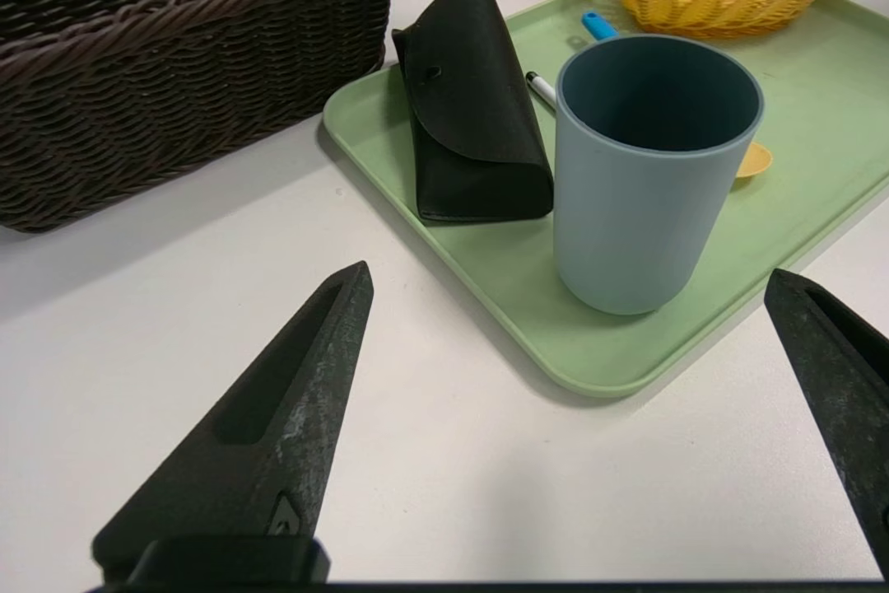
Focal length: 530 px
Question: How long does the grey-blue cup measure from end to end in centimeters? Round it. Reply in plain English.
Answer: 12 centimetres.

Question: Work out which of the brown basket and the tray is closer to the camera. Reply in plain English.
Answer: That would be the brown basket.

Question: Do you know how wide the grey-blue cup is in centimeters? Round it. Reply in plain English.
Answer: Around 7 centimetres across.

